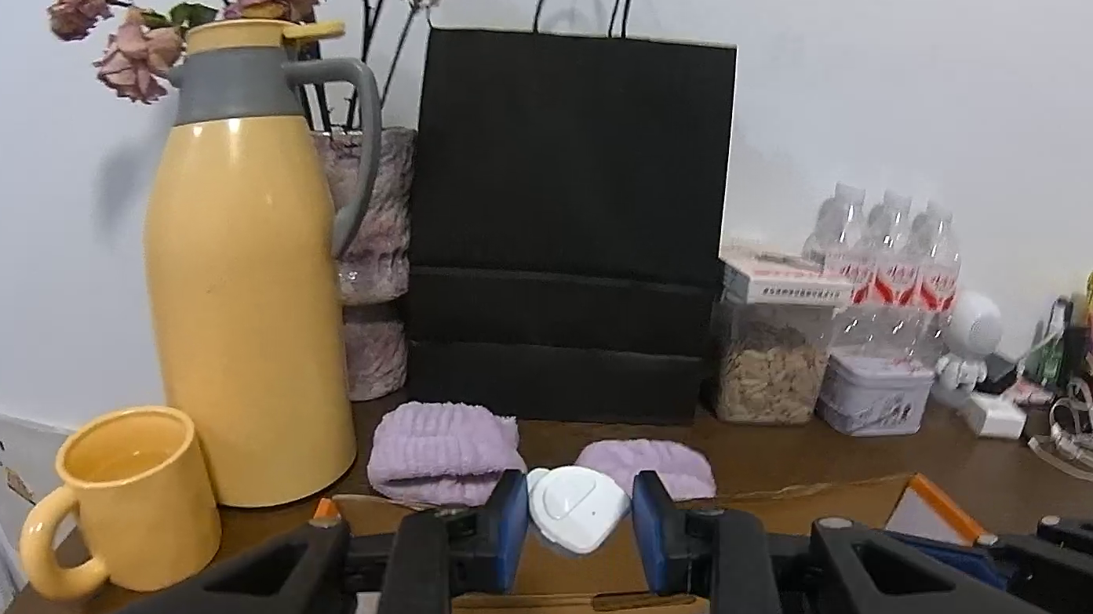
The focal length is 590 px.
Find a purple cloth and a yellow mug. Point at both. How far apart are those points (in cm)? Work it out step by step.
Purple cloth: pixel (442, 454), depth ≈ 35.3 cm
Yellow mug: pixel (136, 490), depth ≈ 23.3 cm
Offset across the image ≈ 14.6 cm
Depth offset = 35.3 − 23.3 = 12.0 cm
Distance = √(offset across the image² + depth offset²) = √(14.6² + 12.0²) = 18.9 cm
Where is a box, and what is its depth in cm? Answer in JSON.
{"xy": [594, 599], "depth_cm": 29.8}
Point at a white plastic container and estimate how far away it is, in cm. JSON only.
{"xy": [868, 394], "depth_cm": 49.5}
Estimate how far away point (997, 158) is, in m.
0.554
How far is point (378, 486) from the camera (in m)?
0.358
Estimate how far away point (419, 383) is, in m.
0.499
